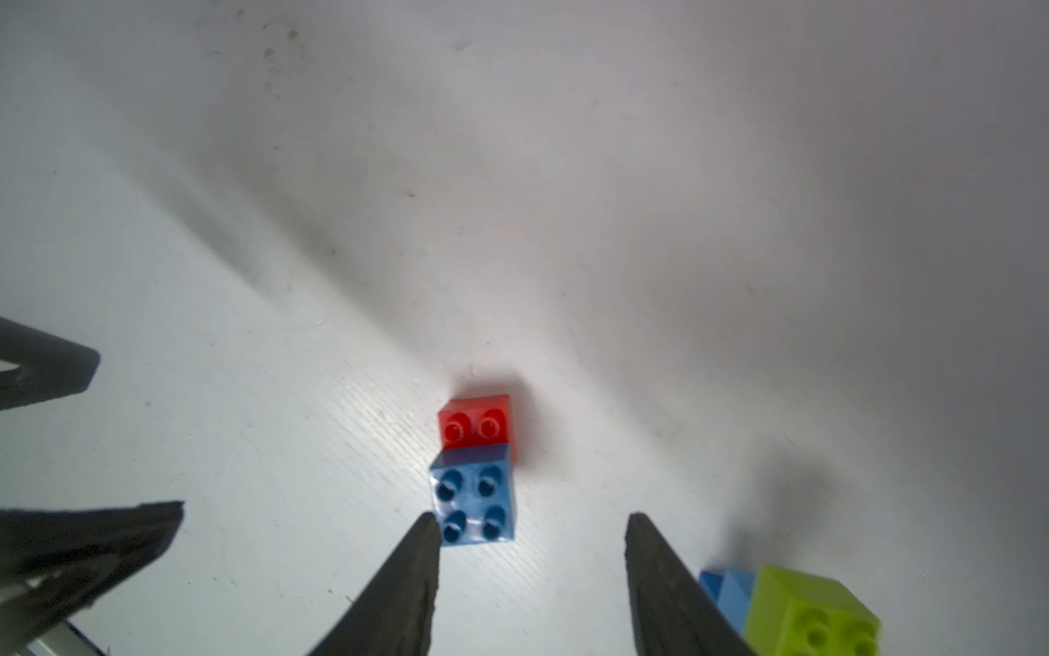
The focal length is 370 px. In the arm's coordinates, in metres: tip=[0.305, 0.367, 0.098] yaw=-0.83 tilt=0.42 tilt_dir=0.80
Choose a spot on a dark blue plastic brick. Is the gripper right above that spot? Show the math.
Dark blue plastic brick: pixel (471, 474)
Where the gripper would land: (530, 430)
Error right in the image ≈ -0.022 m
Error up in the image ≈ -0.007 m
Image right, in the arm's axes = (cos(yaw), sin(yaw)) = (cos(-0.83), sin(-0.83)) = (0.675, -0.738)
Image up, in the arm's axes = (-sin(yaw), cos(yaw)) = (0.738, 0.675)
Move = error right × image right + error up × image up = -0.022 × (0.675, -0.738) + (-0.007) × (0.738, 0.675) = (-0.020, 0.012) m
Goal = tip + move = (0.305, 0.367) + (-0.020, 0.012) = (0.285, 0.379) m
Distance to move = √((-0.020)² + 0.012²) = 0.023 m
Lined up (within 0.02 m)? 0.023 ≥ 0.02, so no
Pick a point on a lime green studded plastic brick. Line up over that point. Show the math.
Lime green studded plastic brick: pixel (806, 618)
Where the gripper would land: (530, 430)
Error right in the image ≈ 0.095 m
Error up in the image ≈ -0.042 m
Image right, in the arm's axes = (cos(yaw), sin(yaw)) = (cos(-0.83), sin(-0.83)) = (0.675, -0.738)
Image up, in the arm's axes = (-sin(yaw), cos(yaw)) = (0.738, 0.675)
Move = error right × image right + error up × image up = 0.095 × (0.675, -0.738) + (-0.042) × (0.738, 0.675) = (0.033, -0.098) m
Goal = tip + move = (0.305, 0.367) + (0.033, -0.098) = (0.338, 0.269) m
Distance to move = √(0.033² + (-0.098)²) = 0.103 m
Lined up before the move (within 0.02 m)? 0.103 ≥ 0.02, so no
